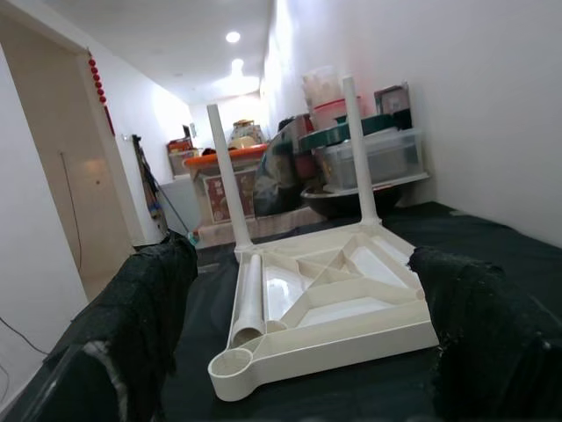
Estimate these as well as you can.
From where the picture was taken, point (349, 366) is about 0.435 meters away.
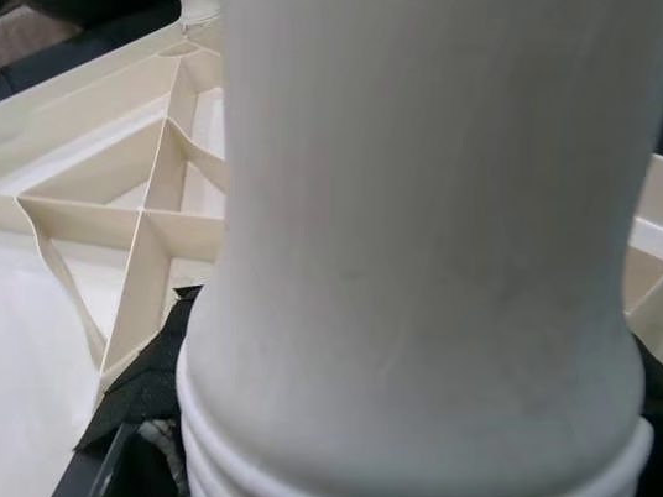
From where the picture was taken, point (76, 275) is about 0.268 meters away.
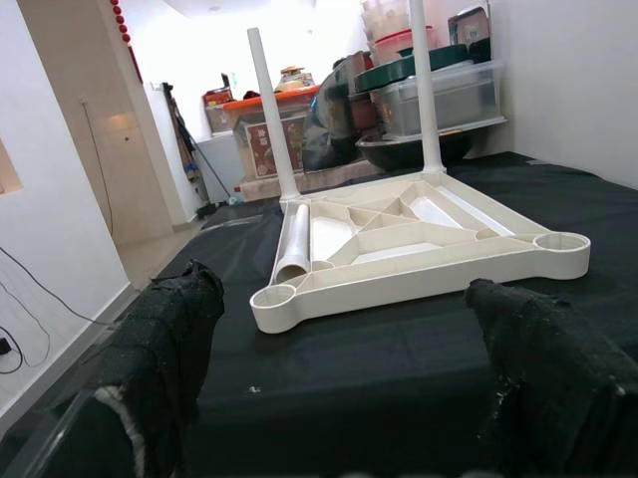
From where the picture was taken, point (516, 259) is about 0.444 meters away.
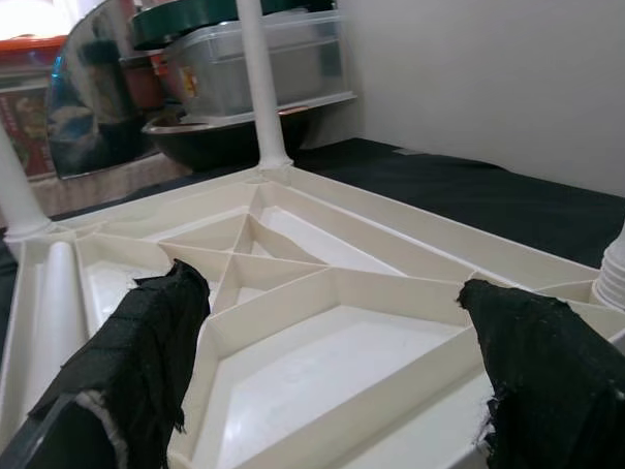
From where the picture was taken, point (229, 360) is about 0.247 meters away.
